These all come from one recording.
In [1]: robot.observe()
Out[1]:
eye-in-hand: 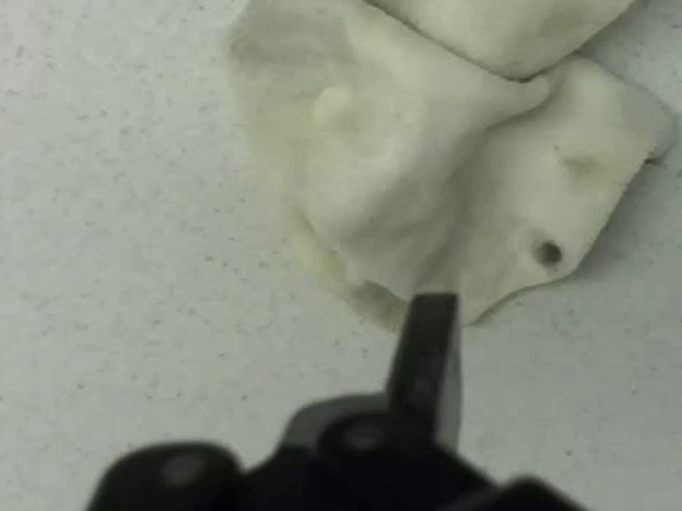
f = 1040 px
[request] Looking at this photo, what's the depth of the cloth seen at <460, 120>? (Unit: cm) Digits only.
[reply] 36.7
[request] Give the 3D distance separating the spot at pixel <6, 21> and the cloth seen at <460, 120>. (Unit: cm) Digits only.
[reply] 17.0
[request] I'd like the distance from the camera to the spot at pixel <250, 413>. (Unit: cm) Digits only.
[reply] 46.2
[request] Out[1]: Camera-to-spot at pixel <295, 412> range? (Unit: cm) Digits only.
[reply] 44.9
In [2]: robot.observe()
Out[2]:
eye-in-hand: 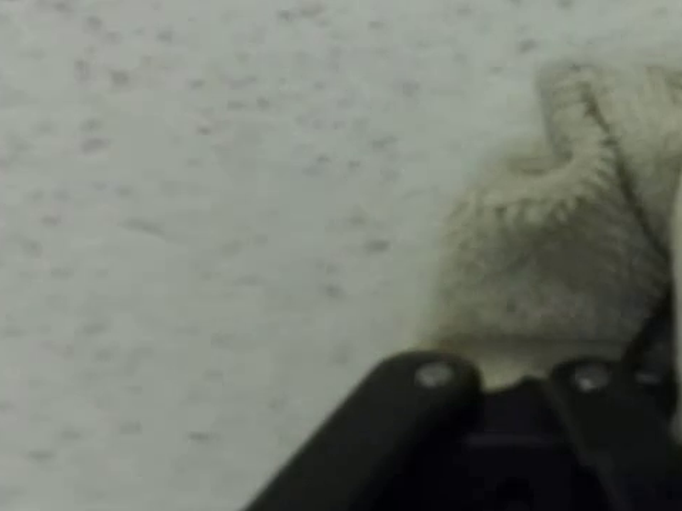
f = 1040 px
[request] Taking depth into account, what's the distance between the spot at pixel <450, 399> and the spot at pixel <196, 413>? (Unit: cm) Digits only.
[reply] 6.9
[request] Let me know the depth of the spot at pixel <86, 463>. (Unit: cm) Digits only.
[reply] 18.2
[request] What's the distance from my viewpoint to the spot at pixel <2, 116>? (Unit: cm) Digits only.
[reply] 18.2
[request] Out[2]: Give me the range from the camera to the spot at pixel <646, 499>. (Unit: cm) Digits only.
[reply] 9.8
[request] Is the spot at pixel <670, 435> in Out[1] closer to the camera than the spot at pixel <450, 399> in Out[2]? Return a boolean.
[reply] False
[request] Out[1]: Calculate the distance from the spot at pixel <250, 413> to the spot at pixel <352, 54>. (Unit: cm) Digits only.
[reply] 17.0
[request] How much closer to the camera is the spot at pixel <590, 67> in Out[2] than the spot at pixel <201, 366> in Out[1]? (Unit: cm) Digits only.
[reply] 30.6
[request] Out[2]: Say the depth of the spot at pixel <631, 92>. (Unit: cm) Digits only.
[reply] 14.3
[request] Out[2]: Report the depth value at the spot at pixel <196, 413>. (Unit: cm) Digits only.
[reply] 17.9
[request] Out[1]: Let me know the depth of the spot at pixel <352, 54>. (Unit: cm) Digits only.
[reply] 37.0
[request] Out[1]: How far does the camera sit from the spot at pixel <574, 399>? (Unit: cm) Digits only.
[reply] 45.1
